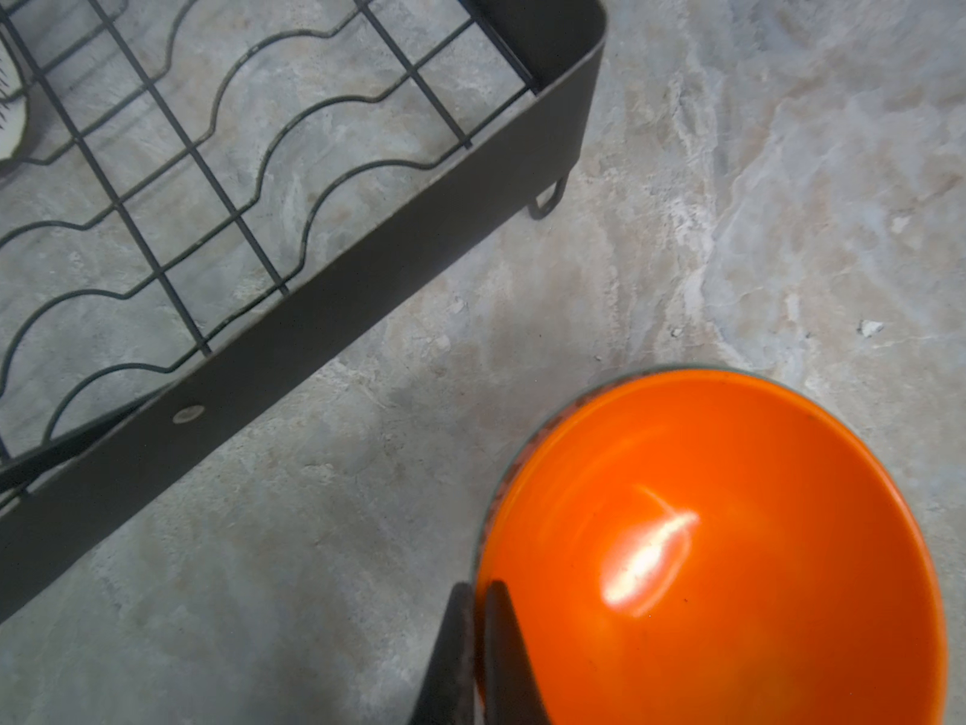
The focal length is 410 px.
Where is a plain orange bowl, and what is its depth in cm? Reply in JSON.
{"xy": [706, 552], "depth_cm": 12.4}
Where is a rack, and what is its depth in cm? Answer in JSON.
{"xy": [54, 487], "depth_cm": 10.7}
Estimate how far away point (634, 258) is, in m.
0.173
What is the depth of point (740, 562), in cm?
12.1
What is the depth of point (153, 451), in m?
0.125
